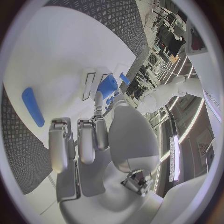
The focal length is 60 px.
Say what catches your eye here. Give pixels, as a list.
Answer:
- blue bar (34, 106)

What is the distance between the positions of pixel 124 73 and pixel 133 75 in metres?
0.288

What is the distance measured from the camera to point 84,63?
8.7 centimetres

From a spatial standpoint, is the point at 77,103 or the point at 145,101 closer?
the point at 77,103

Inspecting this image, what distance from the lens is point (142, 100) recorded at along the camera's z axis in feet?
1.057

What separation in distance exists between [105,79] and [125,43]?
4.17 inches

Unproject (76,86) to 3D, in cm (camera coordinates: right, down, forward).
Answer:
(-6.2, -3.9, 10.5)

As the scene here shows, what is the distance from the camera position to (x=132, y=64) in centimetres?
28.9

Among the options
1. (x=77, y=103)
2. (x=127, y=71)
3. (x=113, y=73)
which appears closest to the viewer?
(x=77, y=103)

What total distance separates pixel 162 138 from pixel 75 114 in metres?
2.555

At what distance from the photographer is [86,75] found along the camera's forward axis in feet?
0.312

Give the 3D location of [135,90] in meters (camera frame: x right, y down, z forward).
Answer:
(0.746, -0.488, 1.698)

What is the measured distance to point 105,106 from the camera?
0.347 m

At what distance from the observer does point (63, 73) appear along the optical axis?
0.069m

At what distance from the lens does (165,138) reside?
1.604 meters

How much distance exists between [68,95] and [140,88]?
182.4 centimetres

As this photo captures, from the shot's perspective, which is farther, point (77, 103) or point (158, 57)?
point (158, 57)

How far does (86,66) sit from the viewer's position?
0.310 feet
